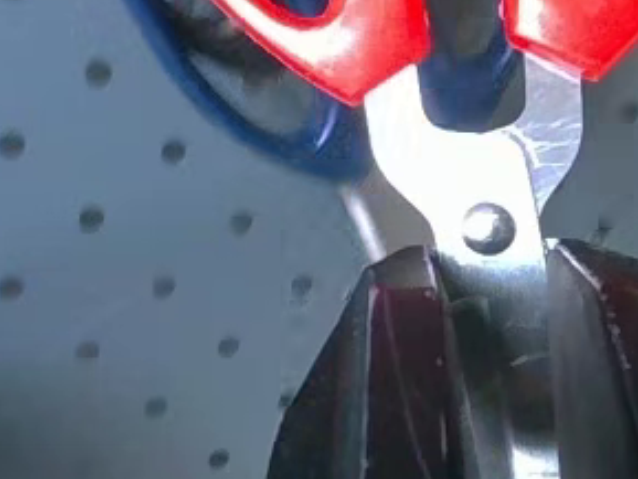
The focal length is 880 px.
how far is the spot at [34, 248] from the spot at [365, 303] in real life
Approx. 0.136 m
Which sits closer to the camera, the spot at [447, 195] or the spot at [102, 129], in this frame?
The spot at [447, 195]
What distance is the spot at [34, 248] from the camera at?
Approx. 0.204 m
So how far away from us is the spot at [34, 60] in this picture?
Approx. 0.187 m
Based on this photo, what's the distance between the spot at [590, 341] and the spot at [447, 195]?
Approx. 0.027 m
Need the closer of the spot at [188, 272] and the spot at [590, 341] to the camera.
The spot at [590, 341]
Is the spot at [365, 303] more than 0.11 m from where the picture was taken? Reply YES or NO.
NO
